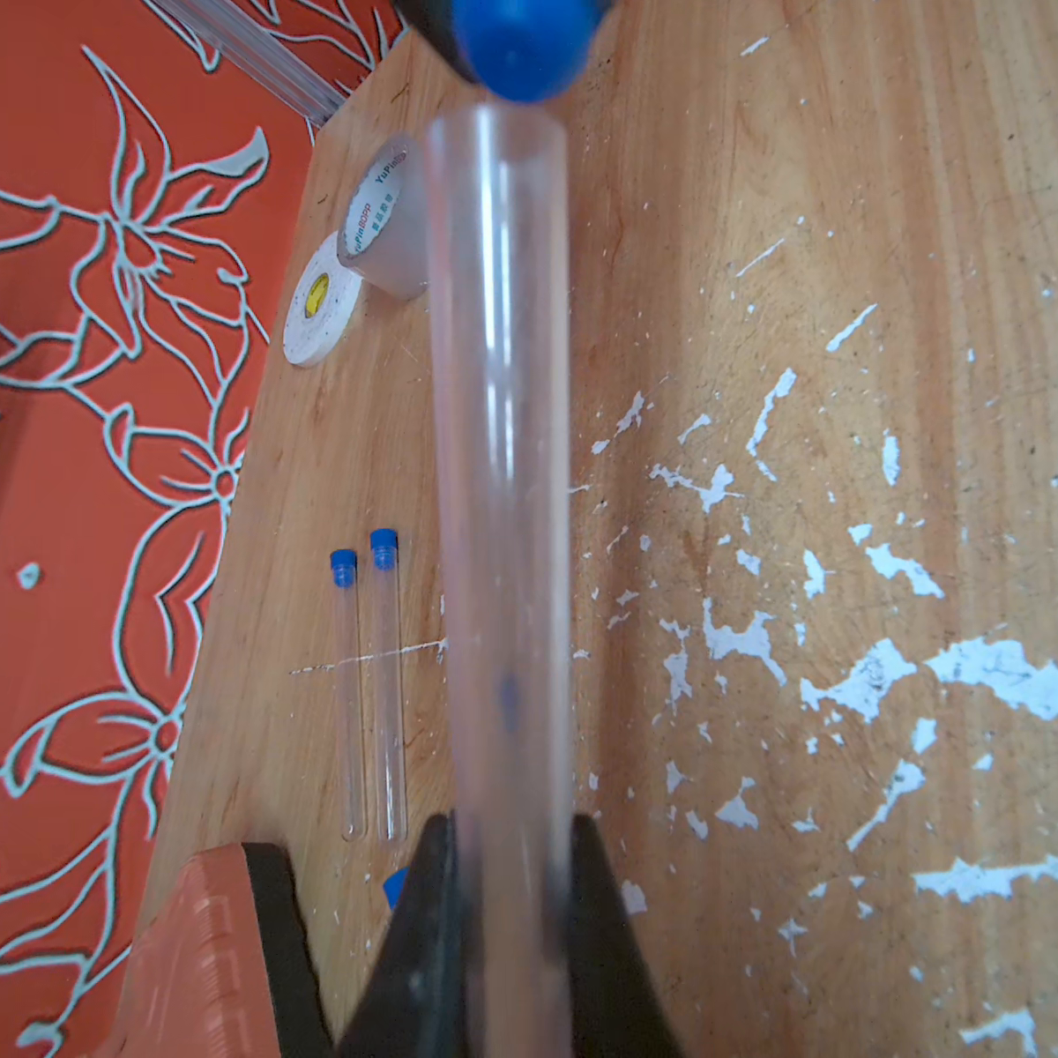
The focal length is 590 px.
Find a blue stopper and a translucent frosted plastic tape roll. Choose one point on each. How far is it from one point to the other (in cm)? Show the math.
Blue stopper: pixel (383, 541), depth: about 34.9 cm
Translucent frosted plastic tape roll: pixel (383, 233), depth: about 38.8 cm
Difference in the image plane: about 18.7 cm
Depth difference = 38.8 - 34.9 = 3.9 cm
Total distance = sqrt(difference in the image plane^2 + depth difference^2) = sqrt(18.7^2 + 3.9^2) = 19.1 cm
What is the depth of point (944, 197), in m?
0.190
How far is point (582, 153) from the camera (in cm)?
32.7
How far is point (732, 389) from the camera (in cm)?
22.6
